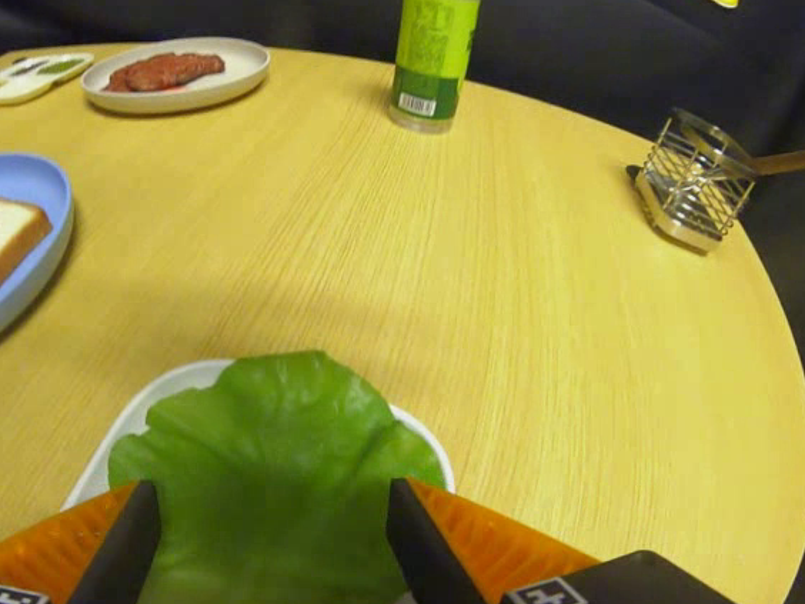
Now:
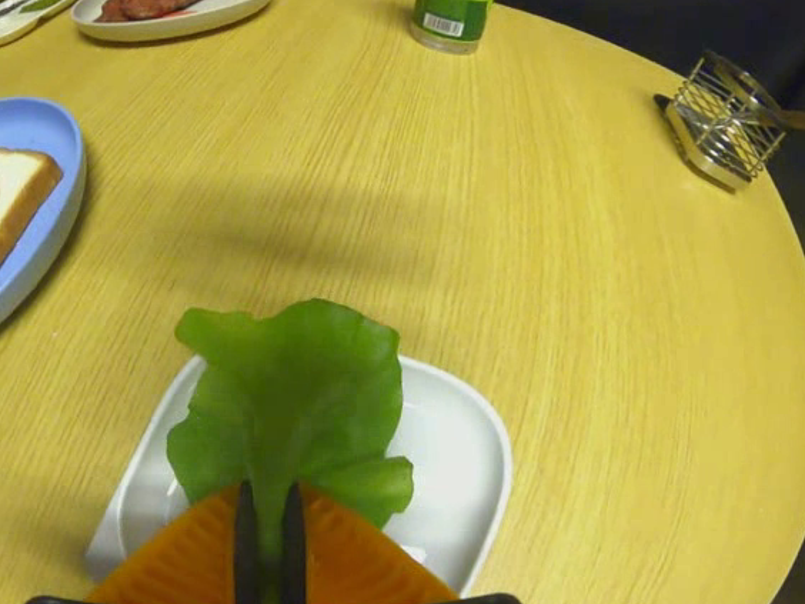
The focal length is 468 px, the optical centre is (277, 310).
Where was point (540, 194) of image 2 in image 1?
[494, 262]
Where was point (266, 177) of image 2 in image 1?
[233, 242]
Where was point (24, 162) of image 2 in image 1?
[19, 212]
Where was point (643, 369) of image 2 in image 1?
[597, 425]
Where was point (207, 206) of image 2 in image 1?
[177, 264]
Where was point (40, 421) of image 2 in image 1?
out of view
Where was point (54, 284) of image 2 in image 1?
[30, 323]
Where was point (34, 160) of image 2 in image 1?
[28, 212]
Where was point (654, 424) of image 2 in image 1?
[611, 479]
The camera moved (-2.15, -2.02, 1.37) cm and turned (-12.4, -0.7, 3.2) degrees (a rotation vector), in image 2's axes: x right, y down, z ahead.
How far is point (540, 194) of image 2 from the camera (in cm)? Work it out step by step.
In image 1: (494, 262)
Lens distortion: too large to triangulate
Depth ≈ 24.3 cm
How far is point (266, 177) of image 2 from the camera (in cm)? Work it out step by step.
In image 1: (233, 242)
Lens distortion: too large to triangulate
Depth ≈ 25.0 cm
